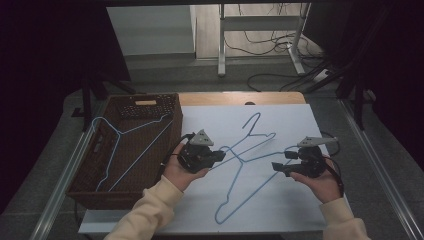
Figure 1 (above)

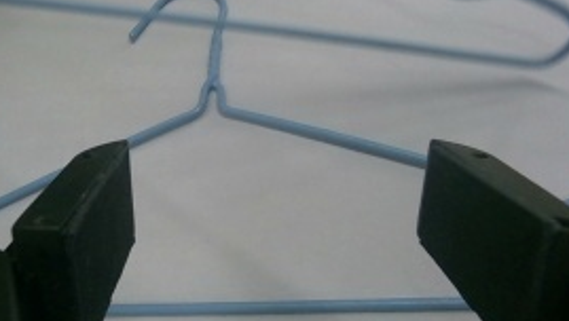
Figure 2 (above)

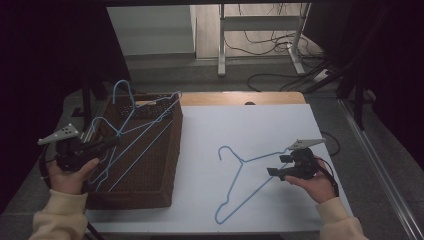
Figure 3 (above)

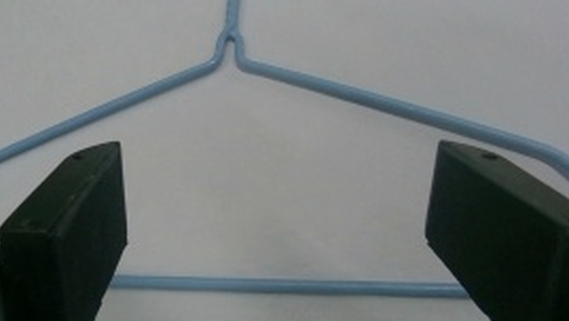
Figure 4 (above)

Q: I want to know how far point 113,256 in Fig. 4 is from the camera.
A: Approximately 8.6 centimetres.
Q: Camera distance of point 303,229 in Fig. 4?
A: Approximately 17.7 centimetres.
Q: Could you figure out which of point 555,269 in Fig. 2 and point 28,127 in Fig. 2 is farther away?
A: Point 28,127 in Fig. 2.
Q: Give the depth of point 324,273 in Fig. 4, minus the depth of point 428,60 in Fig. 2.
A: -6.8 centimetres.
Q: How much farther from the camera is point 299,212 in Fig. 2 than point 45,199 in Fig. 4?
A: 13.2 centimetres.
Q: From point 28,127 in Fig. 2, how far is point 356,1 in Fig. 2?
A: Approximately 20.0 centimetres.
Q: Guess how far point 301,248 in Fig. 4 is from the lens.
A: Approximately 17.4 centimetres.
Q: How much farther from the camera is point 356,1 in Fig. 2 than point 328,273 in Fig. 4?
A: 9.4 centimetres.
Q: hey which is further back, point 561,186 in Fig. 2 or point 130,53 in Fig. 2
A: Point 130,53 in Fig. 2.
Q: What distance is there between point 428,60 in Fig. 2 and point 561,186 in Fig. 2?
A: Approximately 8.3 centimetres.
